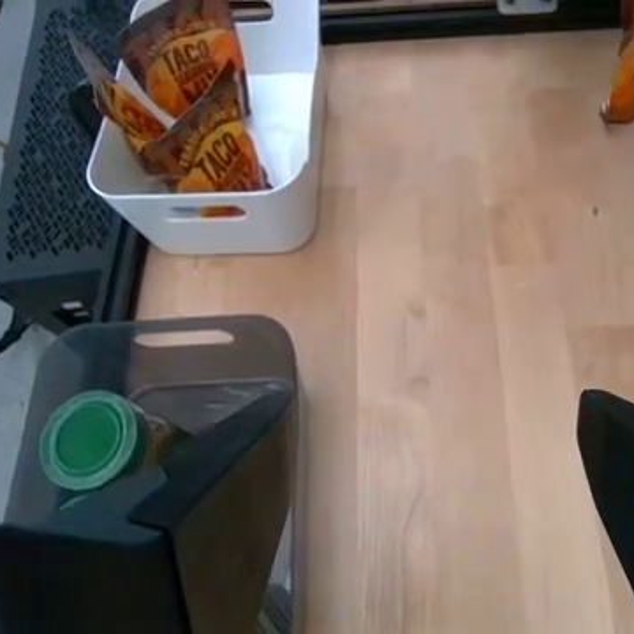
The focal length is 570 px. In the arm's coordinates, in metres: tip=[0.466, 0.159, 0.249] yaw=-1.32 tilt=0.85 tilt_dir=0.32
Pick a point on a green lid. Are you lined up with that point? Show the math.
Green lid: pixel (92, 442)
Going straight down, the gripper lands at: (439, 560)
Gap right in the picture ~ -0.152 m
Gap up in the picture ~ 0.037 m
Picture right, in the arm's axes = (cos(yaw), sin(yaw)) = (cos(-1.32), sin(-1.32)) = (0.248, -0.969)
Picture up, in the arm's axes = (-sin(yaw), cos(yaw)) = (0.969, 0.248)
Move = gap right * picture right + gap up * picture up = -0.152 * (0.248, -0.969) + 0.037 * (0.969, 0.248) = (-0.002, 0.156) m
Target = tip + move = (0.466, 0.159) + (-0.002, 0.156) = (0.464, 0.315) m
Length of the move = sqrt((-0.002)**2 + 0.156**2) = 0.156 m
Lined up (within 0.02 m)? 0.156 >= 0.02, so no
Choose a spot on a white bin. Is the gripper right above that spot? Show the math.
White bin: pixel (272, 229)
Going straight down, the gripper lands at: (439, 560)
Gap right in the picture ~ -0.104 m
Gap up in the picture ~ 0.202 m
Picture right, in the arm's axes = (cos(yaw), sin(yaw)) = (cos(-1.32), sin(-1.32)) = (0.248, -0.969)
Picture up, in the arm's axes = (-sin(yaw), cos(yaw)) = (0.969, 0.248)
Move = gap right * picture right + gap up * picture up = -0.104 * (0.248, -0.969) + 0.202 * (0.969, 0.248) = (0.170, 0.151) m
Target = tip + move = (0.466, 0.159) + (0.170, 0.151) = (0.636, 0.310) m
Length of the move = sqrt(0.170**2 + 0.151**2) = 0.227 m
Lined up (within 0.02 m)? 0.227 >= 0.02, so no
